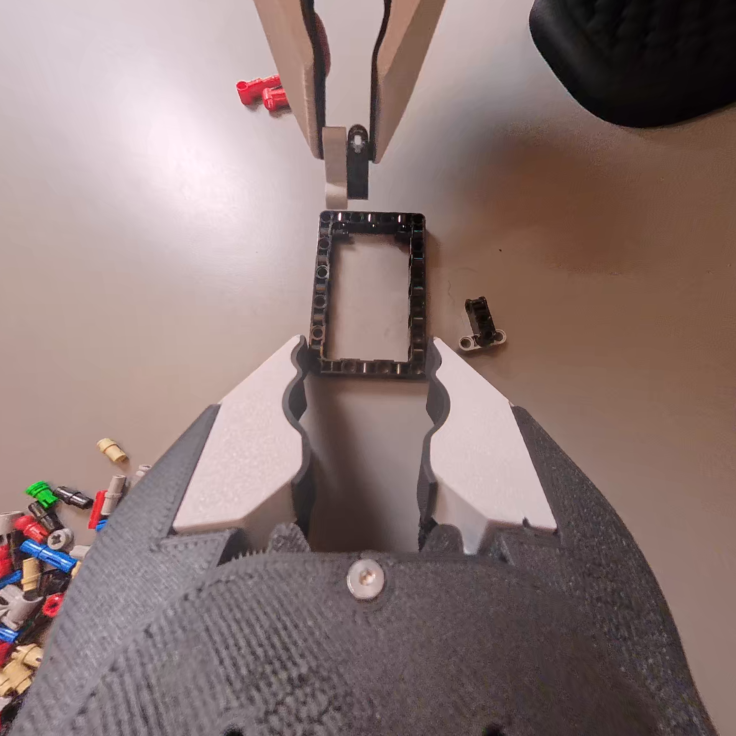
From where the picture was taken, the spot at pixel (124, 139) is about 18 centimeters away.
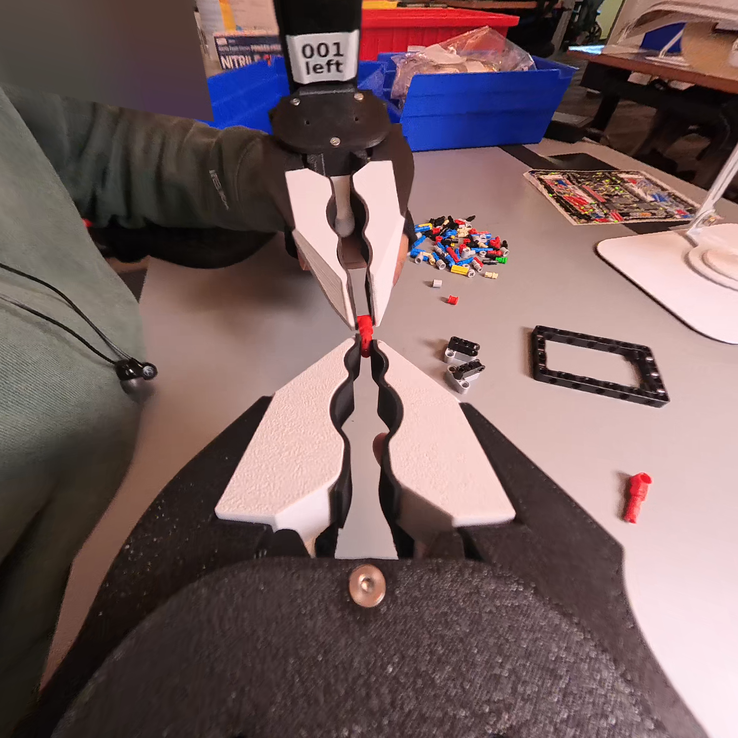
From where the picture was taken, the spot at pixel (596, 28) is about 399 centimeters away.
